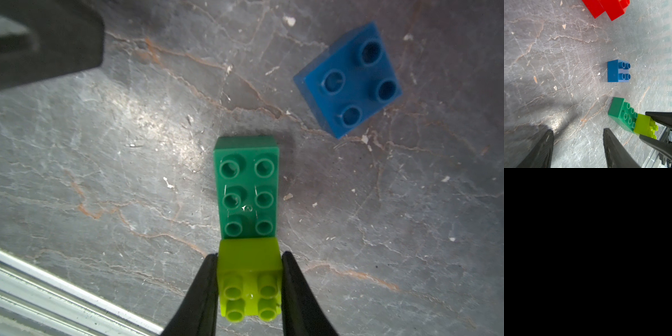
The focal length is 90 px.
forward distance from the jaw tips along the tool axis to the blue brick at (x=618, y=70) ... 7.1 cm
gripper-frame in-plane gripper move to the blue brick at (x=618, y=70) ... 6.3 cm to the right; 3.8 cm up
